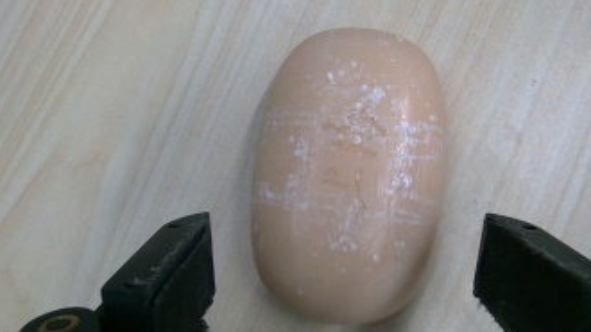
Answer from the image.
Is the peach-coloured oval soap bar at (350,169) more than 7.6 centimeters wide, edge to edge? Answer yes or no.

no

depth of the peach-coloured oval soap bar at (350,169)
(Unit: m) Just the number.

0.108

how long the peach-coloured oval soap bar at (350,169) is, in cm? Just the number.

8.5

